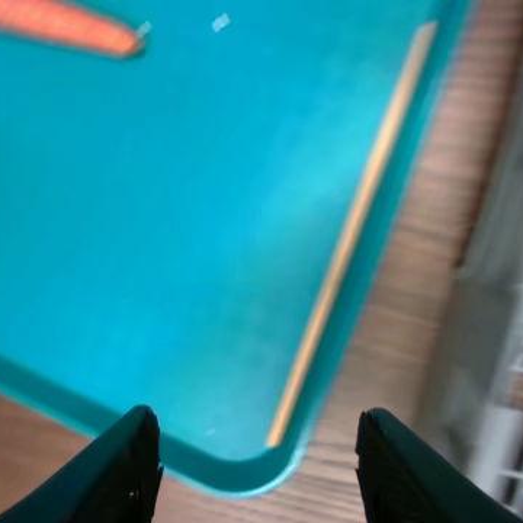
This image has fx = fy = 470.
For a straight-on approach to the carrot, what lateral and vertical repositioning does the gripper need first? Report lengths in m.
left 0.119 m and up 0.084 m
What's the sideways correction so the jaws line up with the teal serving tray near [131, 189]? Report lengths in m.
left 0.077 m
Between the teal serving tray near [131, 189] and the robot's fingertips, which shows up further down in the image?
the robot's fingertips
